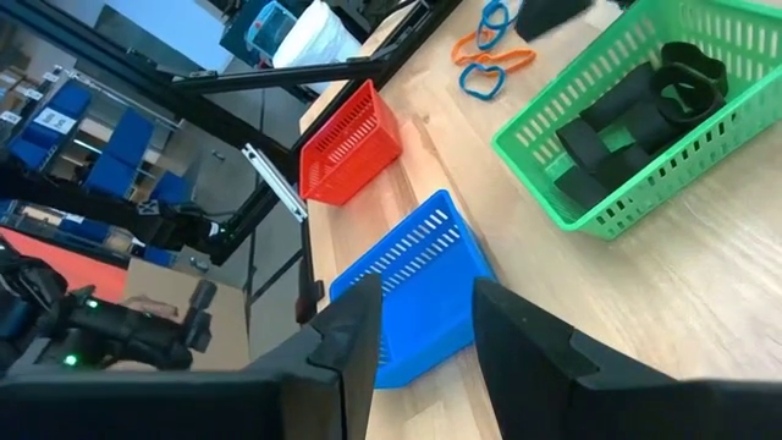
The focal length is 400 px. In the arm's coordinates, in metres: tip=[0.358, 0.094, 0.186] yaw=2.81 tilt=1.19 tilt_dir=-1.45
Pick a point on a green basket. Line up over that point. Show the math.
Green basket: pixel (731, 26)
Spot straight below the gripper: (672, 395)
Gap right in the image ≈ 0.112 m
Gap up in the image ≈ 0.178 m
Image right, in the arm's axes = (cos(yaw), sin(yaw)) = (cos(2.81), sin(2.81)) = (-0.946, 0.326)
Image up, in the arm's axes = (-sin(yaw), cos(yaw)) = (-0.326, -0.946)
Move = gap right * image right + gap up * image up = 0.112 * (-0.946, 0.326) + 0.178 * (-0.326, -0.946) = (-0.164, -0.132) m
Target = tip + move = (0.358, 0.094) + (-0.164, -0.132) = (0.194, -0.038) m
Length of the move = sqrt((-0.164)^2 + (-0.132)^2) = 0.211 m
Lined up to begin with (within 0.02 m)? 0.211 >= 0.02, so no
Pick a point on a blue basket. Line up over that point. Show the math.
Blue basket: pixel (428, 260)
Spot straight below the gripper: (672, 395)
Gap right in the image ≈ -0.152 m
Gap up in the image ≈ 0.142 m
Image right, in the arm's axes = (cos(yaw), sin(yaw)) = (cos(2.81), sin(2.81)) = (-0.946, 0.326)
Image up, in the arm's axes = (-sin(yaw), cos(yaw)) = (-0.326, -0.946)
Move = gap right * image right + gap up * image up = -0.152 * (-0.946, 0.326) + 0.142 * (-0.326, -0.946) = (0.097, -0.184) m
Target = tip + move = (0.358, 0.094) + (0.097, -0.184) = (0.455, -0.090) m
Length of the move = sqrt(0.097^2 + (-0.184)^2) = 0.208 m
Lined up to begin with (within 0.02 m)? 0.208 >= 0.02, so no
